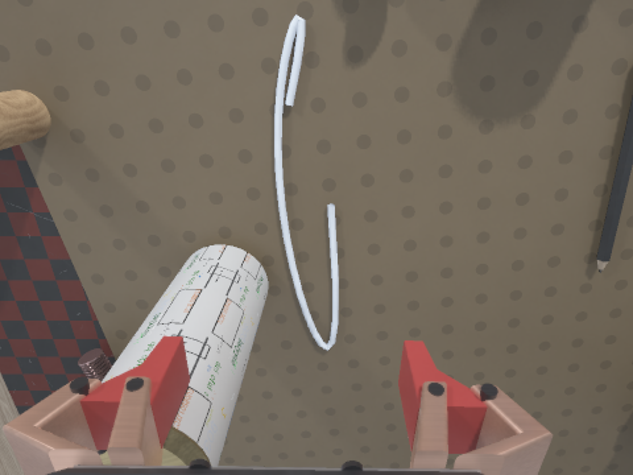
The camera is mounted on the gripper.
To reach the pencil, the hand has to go right.
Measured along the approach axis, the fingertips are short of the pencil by 10.7cm.
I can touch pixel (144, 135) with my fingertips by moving 8.8cm to the left, 4.9cm up and 11.8cm forward.
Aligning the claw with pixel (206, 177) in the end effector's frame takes 5.8cm to the left and 2.6cm up.
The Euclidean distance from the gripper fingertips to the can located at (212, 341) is 5.1cm.
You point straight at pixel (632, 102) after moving 16.6cm to the right and 6.7cm up.
